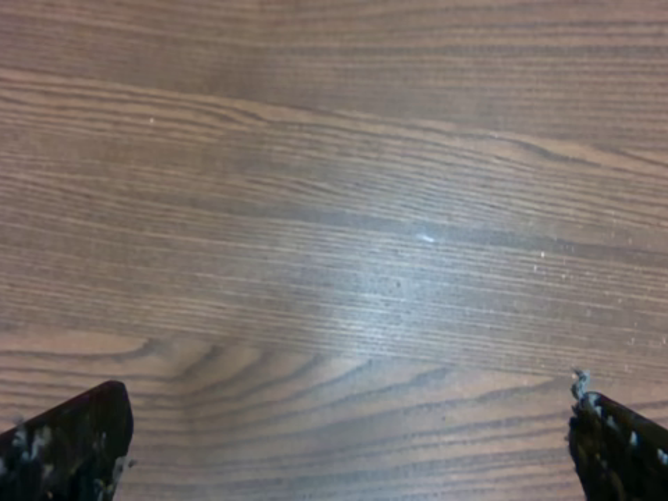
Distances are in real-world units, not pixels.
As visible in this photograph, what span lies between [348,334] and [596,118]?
235 millimetres

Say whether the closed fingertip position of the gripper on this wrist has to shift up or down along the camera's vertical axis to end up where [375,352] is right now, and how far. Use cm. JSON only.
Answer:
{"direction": "down", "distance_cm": 2.9}

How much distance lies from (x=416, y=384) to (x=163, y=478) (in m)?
0.157

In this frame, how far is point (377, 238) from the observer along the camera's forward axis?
293 mm

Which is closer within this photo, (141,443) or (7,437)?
(7,437)

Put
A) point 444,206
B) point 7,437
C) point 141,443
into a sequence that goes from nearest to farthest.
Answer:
point 7,437 → point 141,443 → point 444,206

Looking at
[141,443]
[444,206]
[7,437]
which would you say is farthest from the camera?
[444,206]

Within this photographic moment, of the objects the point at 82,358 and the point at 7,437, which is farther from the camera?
the point at 82,358

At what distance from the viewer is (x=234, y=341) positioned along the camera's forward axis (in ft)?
0.910

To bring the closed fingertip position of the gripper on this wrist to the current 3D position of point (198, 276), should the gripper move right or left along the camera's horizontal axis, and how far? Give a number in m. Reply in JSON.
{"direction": "left", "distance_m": 0.088}

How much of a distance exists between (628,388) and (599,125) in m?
0.183

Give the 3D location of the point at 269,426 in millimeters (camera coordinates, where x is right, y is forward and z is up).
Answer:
(-38, 269, -104)

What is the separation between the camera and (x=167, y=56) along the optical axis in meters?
0.311

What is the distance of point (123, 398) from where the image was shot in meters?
0.096

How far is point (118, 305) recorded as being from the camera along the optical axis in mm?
279

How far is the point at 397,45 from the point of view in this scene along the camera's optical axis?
32.0 cm

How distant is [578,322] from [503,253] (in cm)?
6.6

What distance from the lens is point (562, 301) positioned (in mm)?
289

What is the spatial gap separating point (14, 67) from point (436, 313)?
12.53 inches

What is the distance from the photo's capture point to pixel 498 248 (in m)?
0.294

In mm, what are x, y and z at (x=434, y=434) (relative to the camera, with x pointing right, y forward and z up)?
(62, 271, -112)

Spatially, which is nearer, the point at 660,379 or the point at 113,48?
the point at 660,379

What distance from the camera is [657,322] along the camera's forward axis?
289 millimetres

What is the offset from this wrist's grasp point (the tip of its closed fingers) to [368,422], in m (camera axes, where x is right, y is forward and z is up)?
(0.017, 0.176, -0.070)

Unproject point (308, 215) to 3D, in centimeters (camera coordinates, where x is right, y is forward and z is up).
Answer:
(-1.6, 29.4, 2.3)

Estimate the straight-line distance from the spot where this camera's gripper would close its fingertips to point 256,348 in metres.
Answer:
0.191

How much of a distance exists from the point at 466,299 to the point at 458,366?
0.042m
